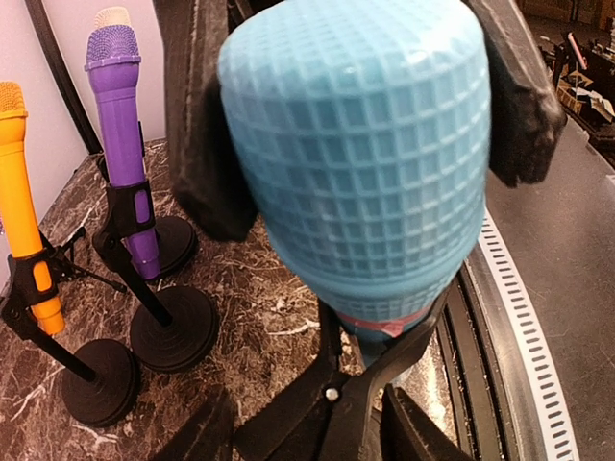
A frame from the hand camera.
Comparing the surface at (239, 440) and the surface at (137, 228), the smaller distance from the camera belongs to the surface at (239, 440).
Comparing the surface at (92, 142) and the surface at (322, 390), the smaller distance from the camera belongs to the surface at (322, 390).
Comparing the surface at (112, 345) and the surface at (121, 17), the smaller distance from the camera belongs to the surface at (121, 17).
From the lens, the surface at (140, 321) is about 0.351m away.
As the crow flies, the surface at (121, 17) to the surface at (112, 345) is 0.379m.
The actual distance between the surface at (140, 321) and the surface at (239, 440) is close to 0.326m.
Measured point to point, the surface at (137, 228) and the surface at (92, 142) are 0.694m apart.
